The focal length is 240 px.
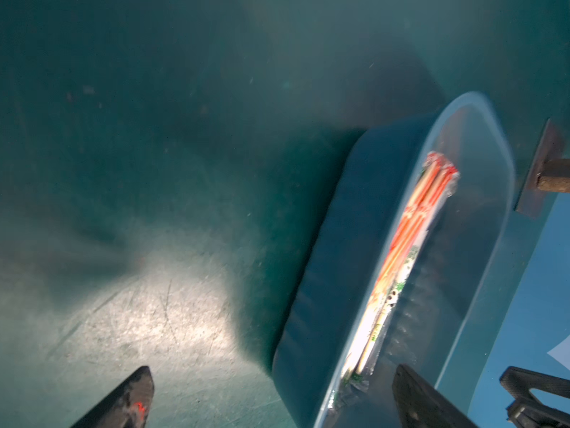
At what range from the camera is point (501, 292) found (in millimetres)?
501

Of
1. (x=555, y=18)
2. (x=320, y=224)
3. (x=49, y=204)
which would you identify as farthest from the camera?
(x=555, y=18)

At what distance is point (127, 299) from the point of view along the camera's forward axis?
123 millimetres

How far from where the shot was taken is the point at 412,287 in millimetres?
253

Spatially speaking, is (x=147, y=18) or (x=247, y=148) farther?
(x=247, y=148)

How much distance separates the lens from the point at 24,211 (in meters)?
0.094

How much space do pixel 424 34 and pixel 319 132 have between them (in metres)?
0.127

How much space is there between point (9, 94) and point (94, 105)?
2.6cm

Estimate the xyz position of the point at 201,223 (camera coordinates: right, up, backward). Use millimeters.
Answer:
(-48, -5, -136)

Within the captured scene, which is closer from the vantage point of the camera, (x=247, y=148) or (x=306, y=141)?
(x=247, y=148)

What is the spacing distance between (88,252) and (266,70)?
0.127 metres

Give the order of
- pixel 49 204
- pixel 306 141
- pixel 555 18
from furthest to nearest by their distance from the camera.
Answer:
pixel 555 18 → pixel 306 141 → pixel 49 204

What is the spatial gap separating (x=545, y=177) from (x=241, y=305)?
1.792 ft

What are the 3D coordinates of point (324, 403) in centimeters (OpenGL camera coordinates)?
(2.1, -9.7, -13.0)

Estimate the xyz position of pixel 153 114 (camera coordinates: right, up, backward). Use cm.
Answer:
(-6.3, 4.4, -11.3)

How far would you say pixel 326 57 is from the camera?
0.158 metres

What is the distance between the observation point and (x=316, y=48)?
0.502 ft

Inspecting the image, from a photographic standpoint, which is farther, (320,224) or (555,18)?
(555,18)

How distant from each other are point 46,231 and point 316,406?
0.156 metres

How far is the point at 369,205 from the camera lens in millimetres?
143

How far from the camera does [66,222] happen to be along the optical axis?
0.103 metres

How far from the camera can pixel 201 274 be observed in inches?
5.63

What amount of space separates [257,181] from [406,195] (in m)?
0.084
